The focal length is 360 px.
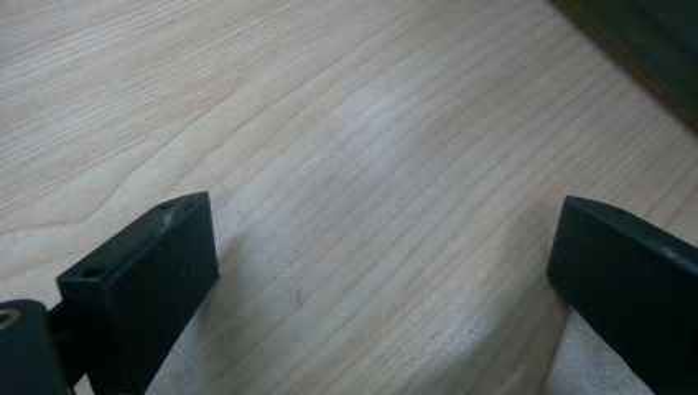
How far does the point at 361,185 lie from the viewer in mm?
108

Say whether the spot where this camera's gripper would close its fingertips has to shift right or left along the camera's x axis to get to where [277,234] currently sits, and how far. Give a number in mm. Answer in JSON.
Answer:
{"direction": "left", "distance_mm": 31}

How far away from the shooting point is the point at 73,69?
127 mm

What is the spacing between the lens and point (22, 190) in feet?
0.351

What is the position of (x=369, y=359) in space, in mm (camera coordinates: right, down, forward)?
(6, 40, 88)

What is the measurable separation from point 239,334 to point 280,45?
0.332ft

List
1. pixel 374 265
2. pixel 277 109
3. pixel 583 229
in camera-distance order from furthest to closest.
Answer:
pixel 277 109
pixel 374 265
pixel 583 229

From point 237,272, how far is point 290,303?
0.056 ft

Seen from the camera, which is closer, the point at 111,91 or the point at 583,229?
the point at 583,229

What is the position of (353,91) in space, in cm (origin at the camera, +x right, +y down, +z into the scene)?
(0.2, -3.7, 12.4)

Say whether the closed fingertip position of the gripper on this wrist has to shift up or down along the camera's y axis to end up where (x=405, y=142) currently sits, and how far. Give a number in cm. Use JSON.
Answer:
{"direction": "up", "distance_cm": 2.4}

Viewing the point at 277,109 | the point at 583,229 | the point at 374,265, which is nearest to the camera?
the point at 583,229

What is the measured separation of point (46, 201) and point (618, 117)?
0.184 meters

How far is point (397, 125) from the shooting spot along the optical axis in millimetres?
118

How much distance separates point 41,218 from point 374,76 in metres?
0.113

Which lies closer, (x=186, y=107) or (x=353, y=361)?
(x=353, y=361)

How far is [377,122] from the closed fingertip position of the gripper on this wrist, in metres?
0.032

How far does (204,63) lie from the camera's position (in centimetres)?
12.8

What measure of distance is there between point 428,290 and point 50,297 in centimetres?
10.1

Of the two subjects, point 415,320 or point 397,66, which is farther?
point 397,66

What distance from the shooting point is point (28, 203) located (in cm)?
10.5

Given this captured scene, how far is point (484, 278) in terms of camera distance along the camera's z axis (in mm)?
97

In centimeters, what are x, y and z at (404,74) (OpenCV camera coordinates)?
(2.0, -4.4, 12.7)

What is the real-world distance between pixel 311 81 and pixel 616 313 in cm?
10.7

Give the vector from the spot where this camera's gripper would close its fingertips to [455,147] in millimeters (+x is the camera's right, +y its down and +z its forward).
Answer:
(24, -23, 2)

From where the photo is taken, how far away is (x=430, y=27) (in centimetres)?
13.7

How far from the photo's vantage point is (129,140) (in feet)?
0.376
